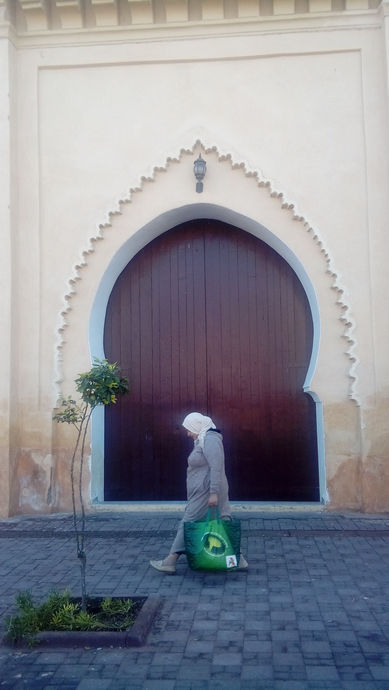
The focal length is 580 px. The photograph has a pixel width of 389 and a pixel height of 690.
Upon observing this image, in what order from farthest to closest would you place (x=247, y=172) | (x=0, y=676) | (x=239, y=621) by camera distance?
(x=247, y=172) → (x=239, y=621) → (x=0, y=676)

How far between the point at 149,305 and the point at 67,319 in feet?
3.72

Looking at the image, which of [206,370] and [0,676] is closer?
[0,676]

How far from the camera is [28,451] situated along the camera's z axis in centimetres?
698

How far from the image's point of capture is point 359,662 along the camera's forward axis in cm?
334

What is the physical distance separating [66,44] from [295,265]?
403 cm

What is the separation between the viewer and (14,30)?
7254 millimetres

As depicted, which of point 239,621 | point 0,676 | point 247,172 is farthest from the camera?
point 247,172

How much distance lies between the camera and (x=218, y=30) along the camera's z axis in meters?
7.12

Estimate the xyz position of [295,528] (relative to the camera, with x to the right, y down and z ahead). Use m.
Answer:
(1.08, 1.96, 6.20)

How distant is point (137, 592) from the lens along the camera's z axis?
4.48 meters

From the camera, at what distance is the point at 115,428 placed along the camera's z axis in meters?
7.54

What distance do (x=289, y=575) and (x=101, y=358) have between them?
3609 mm

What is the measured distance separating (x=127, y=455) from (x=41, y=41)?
213 inches

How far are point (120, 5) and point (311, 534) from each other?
663 cm

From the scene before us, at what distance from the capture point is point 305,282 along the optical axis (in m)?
7.16

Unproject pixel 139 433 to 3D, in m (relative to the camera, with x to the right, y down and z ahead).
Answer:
(-0.72, 1.16, 7.52)

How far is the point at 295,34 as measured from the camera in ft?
23.1

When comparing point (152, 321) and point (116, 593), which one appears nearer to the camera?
point (116, 593)

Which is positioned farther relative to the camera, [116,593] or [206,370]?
[206,370]

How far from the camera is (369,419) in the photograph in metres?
6.58

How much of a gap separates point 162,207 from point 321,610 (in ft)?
15.8

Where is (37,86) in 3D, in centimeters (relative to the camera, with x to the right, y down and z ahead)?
(-200, -329, 734)
